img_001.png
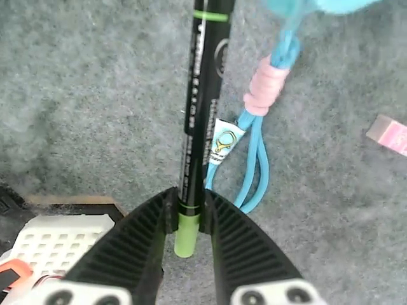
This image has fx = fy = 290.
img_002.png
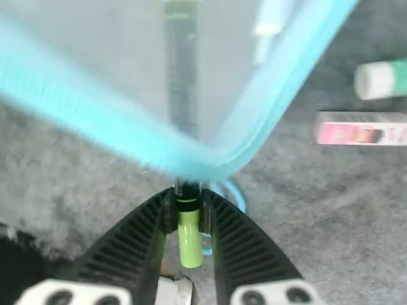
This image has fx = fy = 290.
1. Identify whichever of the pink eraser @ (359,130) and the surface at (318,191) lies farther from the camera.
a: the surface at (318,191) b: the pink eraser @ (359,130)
a
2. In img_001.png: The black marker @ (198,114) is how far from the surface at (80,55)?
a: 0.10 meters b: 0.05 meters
a
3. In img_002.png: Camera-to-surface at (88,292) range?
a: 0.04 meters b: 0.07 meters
b
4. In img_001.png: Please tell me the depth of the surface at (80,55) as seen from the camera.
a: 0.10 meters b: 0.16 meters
b
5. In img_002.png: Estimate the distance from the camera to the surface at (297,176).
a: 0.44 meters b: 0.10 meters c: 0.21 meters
c
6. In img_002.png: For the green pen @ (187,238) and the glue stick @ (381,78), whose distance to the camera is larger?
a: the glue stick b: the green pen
a
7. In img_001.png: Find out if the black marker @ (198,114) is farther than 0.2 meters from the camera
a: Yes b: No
b
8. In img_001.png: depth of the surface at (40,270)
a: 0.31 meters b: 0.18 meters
b
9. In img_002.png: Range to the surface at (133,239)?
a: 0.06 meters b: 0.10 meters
b
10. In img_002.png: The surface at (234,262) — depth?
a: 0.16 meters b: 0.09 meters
b
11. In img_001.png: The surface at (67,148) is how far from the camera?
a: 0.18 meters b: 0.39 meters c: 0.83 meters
a
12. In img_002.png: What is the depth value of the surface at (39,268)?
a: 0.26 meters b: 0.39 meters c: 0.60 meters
a
